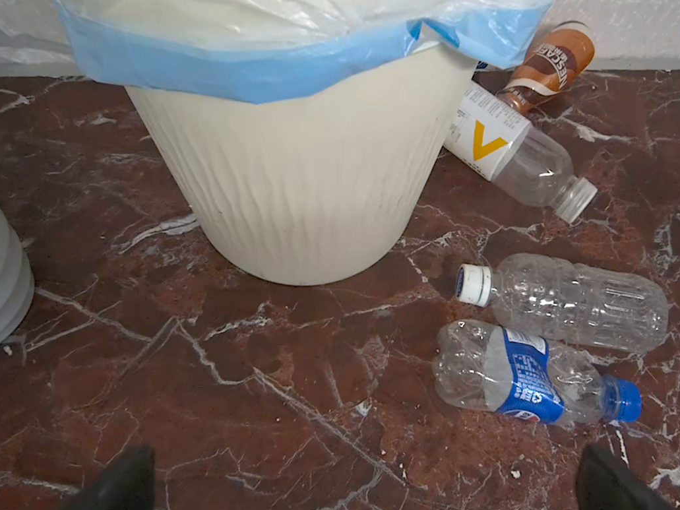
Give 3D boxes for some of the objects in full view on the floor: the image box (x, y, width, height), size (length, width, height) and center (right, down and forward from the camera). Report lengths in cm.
- clear plastic bottle: [433, 320, 209, 110]; [16.2, 5.7, 5.2]; [15.1, 9.2, 34.7] cm
- clear plastic bottle: [456, 253, 213, 99]; [16.4, 5.2, 6.0]; [17.7, 4.1, 37.0] cm

